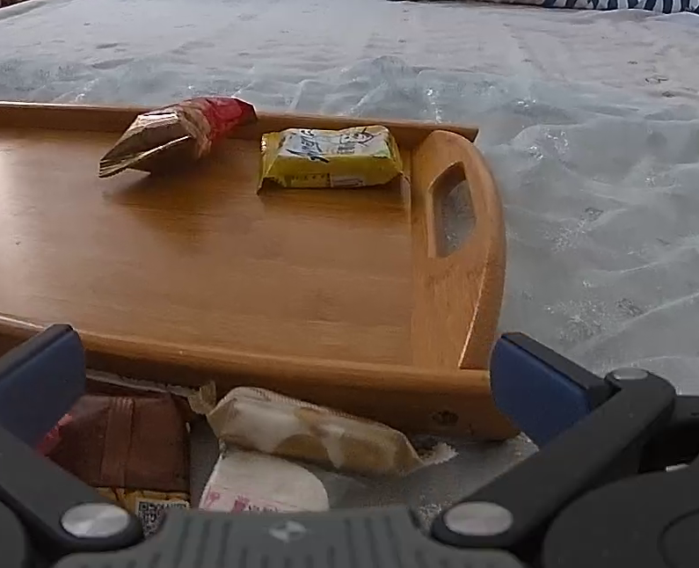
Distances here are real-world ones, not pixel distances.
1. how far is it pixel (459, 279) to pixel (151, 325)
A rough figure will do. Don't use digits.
twelve centimetres
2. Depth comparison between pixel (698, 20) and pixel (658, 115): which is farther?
pixel (698, 20)
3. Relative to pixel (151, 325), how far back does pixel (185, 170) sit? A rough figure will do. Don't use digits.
twelve centimetres
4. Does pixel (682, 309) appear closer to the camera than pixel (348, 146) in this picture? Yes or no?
yes
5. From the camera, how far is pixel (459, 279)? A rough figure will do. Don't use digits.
twenty-five centimetres
